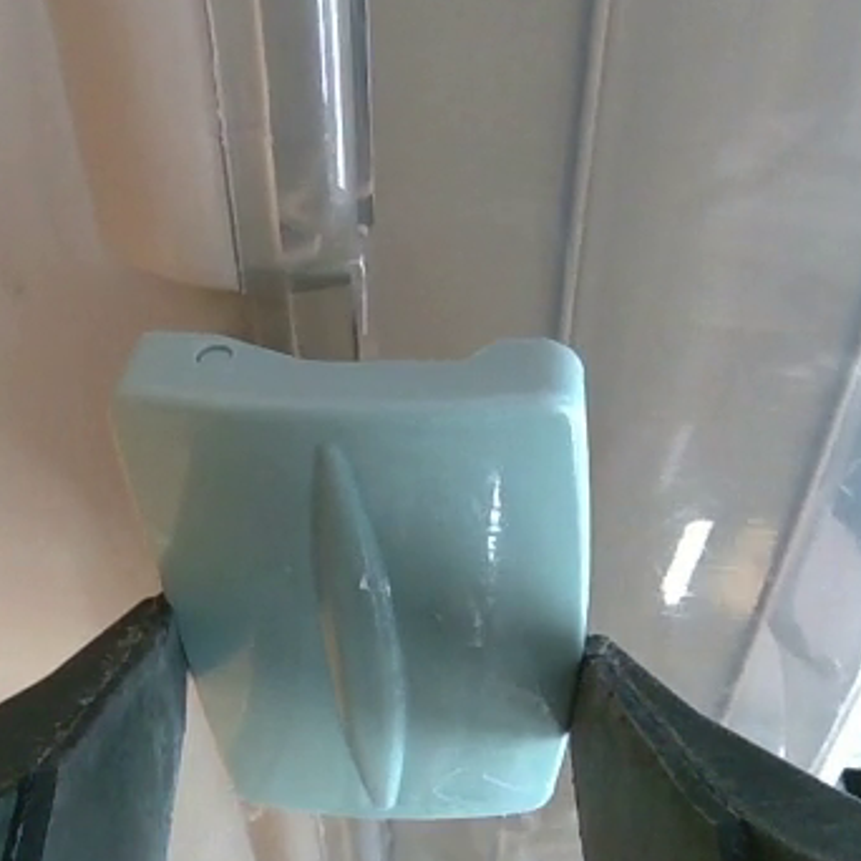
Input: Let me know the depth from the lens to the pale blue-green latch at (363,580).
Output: The camera sees the pale blue-green latch at (363,580) at a depth of 0.118 m.
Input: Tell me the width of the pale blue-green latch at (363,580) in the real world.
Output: In reality, the pale blue-green latch at (363,580) is 0.053 m wide.
